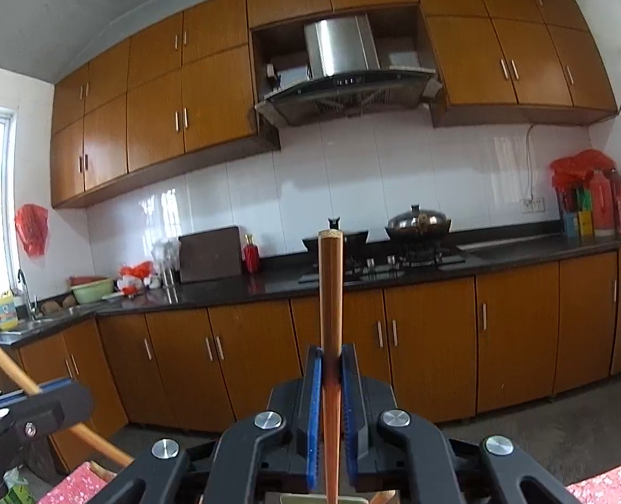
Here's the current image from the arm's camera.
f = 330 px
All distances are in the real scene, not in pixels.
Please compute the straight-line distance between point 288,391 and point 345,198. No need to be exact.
177cm.
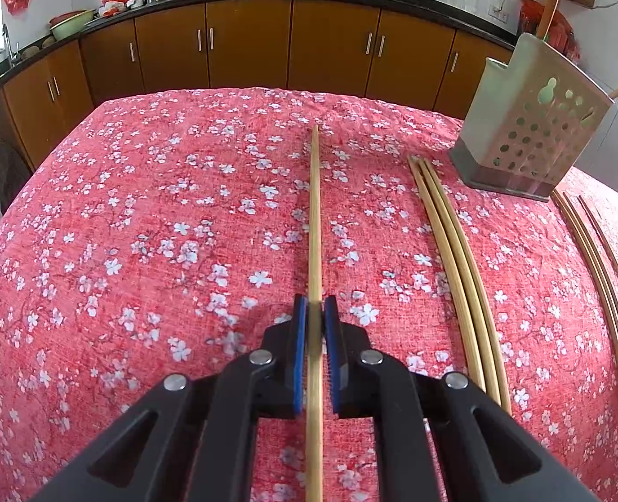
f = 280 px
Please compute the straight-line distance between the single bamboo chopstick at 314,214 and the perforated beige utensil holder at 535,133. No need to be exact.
19cm.
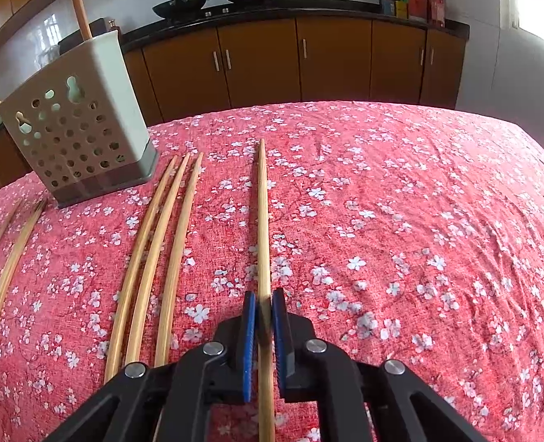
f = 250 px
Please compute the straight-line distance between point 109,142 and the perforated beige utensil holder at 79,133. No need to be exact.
3cm.
